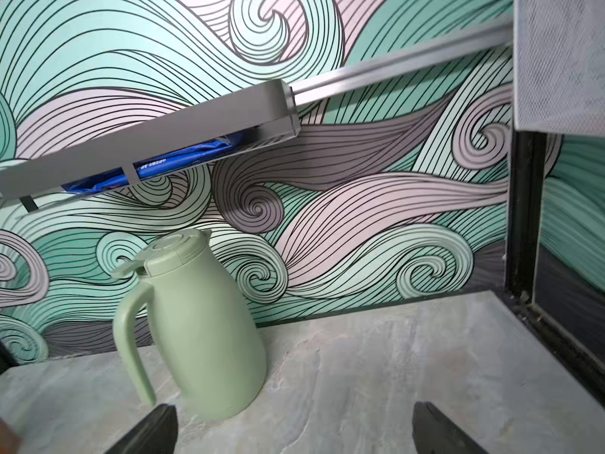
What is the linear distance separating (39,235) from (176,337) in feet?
1.423

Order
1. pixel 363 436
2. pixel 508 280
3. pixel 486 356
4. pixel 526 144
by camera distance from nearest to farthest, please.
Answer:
pixel 363 436 → pixel 486 356 → pixel 526 144 → pixel 508 280

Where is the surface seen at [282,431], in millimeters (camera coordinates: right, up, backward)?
(-27, -239, -321)

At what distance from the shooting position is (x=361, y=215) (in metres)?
0.458

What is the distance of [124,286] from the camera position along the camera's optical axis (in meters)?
0.531

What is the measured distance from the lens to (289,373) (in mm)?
379

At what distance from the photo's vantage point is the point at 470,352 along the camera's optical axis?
1.151 ft

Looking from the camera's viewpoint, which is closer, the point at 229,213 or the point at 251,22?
the point at 251,22

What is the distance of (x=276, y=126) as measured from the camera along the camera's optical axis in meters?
0.293

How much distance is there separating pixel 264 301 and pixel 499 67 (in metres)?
0.530

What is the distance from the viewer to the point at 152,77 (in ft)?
1.249

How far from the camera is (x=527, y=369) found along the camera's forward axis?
321 mm

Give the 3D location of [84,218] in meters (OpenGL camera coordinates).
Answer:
(-0.429, 0.015, -0.475)

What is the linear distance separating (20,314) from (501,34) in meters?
1.050

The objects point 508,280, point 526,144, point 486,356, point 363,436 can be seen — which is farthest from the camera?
point 508,280

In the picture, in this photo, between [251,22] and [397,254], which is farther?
[397,254]

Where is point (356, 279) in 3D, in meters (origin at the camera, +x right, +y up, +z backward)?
(0.102, -0.095, -0.501)

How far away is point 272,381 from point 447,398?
22.8cm

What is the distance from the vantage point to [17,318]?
0.574 meters

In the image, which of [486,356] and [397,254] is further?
[397,254]

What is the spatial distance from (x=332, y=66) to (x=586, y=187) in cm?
36.8

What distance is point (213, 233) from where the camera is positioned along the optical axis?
477mm

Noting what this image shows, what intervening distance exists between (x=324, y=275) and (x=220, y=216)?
0.227m
